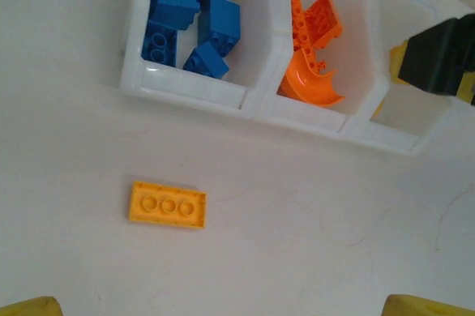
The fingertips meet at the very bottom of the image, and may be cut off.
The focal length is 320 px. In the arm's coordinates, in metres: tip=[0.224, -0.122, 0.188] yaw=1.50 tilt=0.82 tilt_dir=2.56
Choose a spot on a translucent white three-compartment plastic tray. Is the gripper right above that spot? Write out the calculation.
Translucent white three-compartment plastic tray: pixel (192, 91)
Going straight down, the gripper lands at: (117, 290)
Gap right in the image ≈ 0.044 m
Gap up in the image ≈ 0.159 m
Image right, in the arm's axes = (cos(yaw), sin(yaw)) = (cos(1.50), sin(1.50)) = (0.071, 0.997)
Image up, in the arm's axes = (-sin(yaw), cos(yaw)) = (-0.997, 0.071)
Move = gap right × image right + gap up × image up = 0.044 × (0.071, 0.997) + 0.159 × (-0.997, 0.071) = (-0.155, 0.055) m
Target = tip + move = (0.224, -0.122) + (-0.155, 0.055) = (0.069, -0.067) m
Length of the move = √((-0.155)² + 0.055²) = 0.164 m
Lined up (within 0.02 m)? 0.164 ≥ 0.02, so no
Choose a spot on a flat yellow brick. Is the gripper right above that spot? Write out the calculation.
Flat yellow brick: pixel (167, 203)
Going straight down, the gripper lands at: (117, 290)
Gap right in the image ≈ 0.034 m
Gap up in the image ≈ 0.069 m
Image right, in the arm's axes = (cos(yaw), sin(yaw)) = (cos(1.50), sin(1.50)) = (0.071, 0.997)
Image up, in the arm's axes = (-sin(yaw), cos(yaw)) = (-0.997, 0.071)
Move = gap right × image right + gap up × image up = 0.034 × (0.071, 0.997) + 0.069 × (-0.997, 0.071) = (-0.066, 0.039) m
Target = tip + move = (0.224, -0.122) + (-0.066, 0.039) = (0.158, -0.083) m
Length of the move = √((-0.066)² + 0.039²) = 0.077 m
Lined up (within 0.02 m)? 0.077 ≥ 0.02, so no
